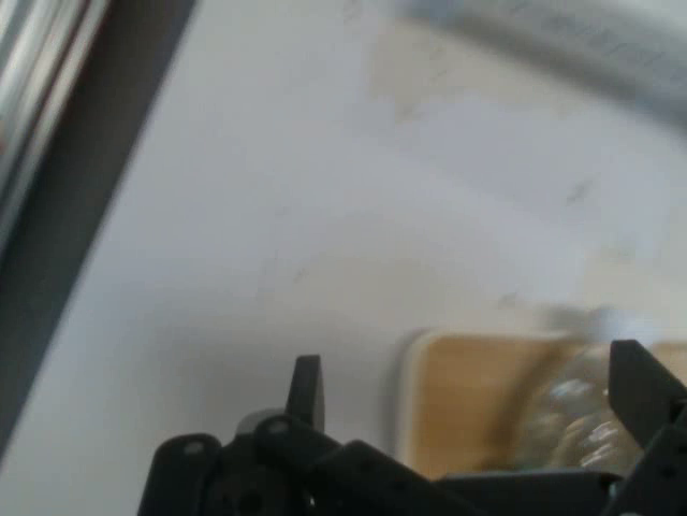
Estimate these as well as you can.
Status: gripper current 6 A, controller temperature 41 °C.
From pixel (x=409, y=146), how far is the spot at (x=569, y=415)? 18.2 cm.
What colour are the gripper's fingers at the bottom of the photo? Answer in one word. Black
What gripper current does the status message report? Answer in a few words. 6 A
distance from pixel (x=496, y=55) to pixel (x=386, y=330)? 18.4 cm.
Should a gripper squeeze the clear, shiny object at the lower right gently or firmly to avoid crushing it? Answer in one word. Gently
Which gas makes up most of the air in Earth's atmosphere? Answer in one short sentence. Nitrogen makes up most of Earth's air.
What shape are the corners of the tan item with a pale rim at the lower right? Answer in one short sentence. Its visible corner is rounded.
